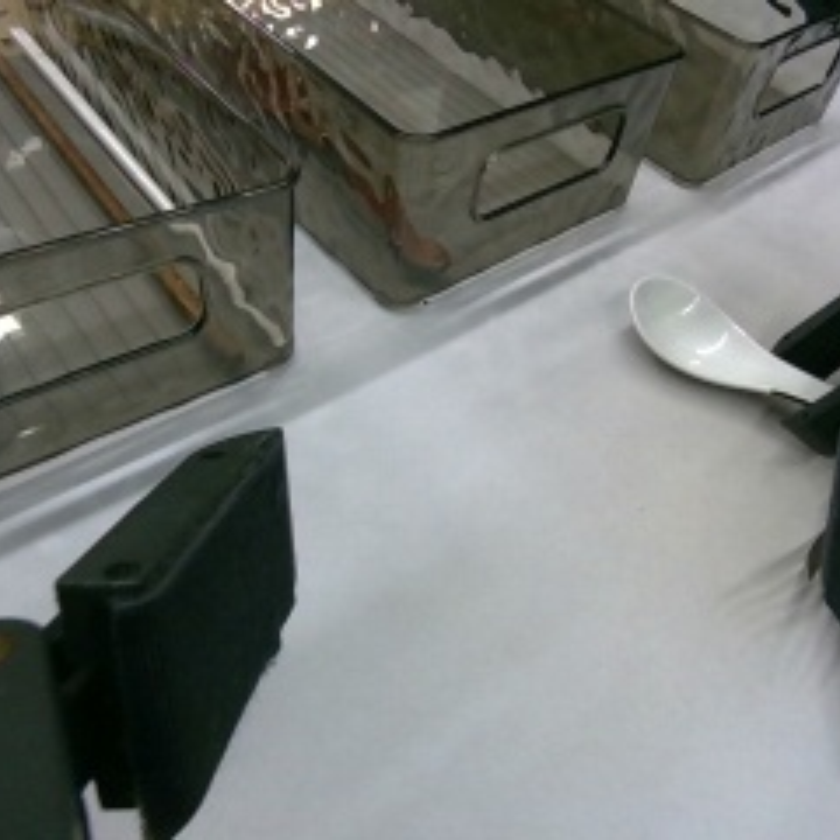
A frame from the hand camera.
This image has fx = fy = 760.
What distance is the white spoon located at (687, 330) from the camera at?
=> 30.5 cm
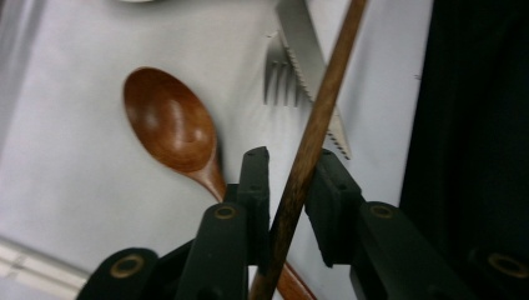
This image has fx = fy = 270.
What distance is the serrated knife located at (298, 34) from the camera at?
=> 15.7 cm
